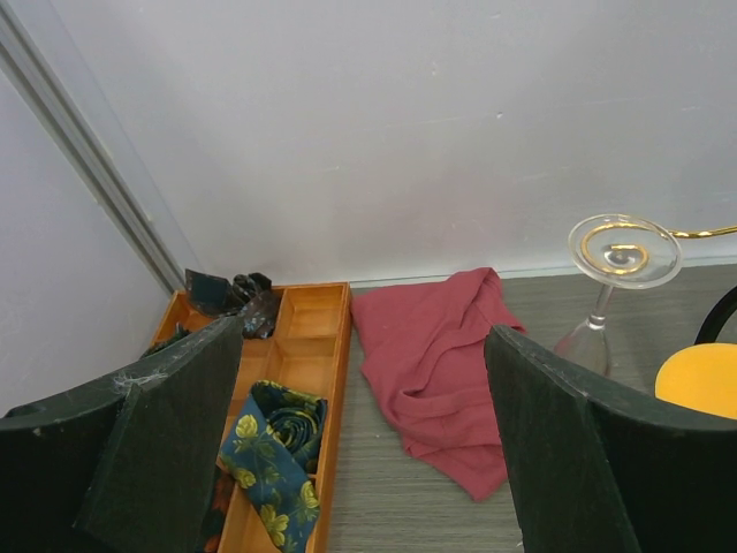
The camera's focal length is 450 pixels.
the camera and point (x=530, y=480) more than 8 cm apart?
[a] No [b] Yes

b

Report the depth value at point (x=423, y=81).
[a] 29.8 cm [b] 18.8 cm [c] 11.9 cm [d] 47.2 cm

d

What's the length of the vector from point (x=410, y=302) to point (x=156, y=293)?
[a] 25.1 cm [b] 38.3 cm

b

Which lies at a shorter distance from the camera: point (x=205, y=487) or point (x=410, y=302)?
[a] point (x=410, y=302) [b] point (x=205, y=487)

b

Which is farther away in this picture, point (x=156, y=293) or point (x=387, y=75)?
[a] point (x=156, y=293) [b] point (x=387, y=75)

a

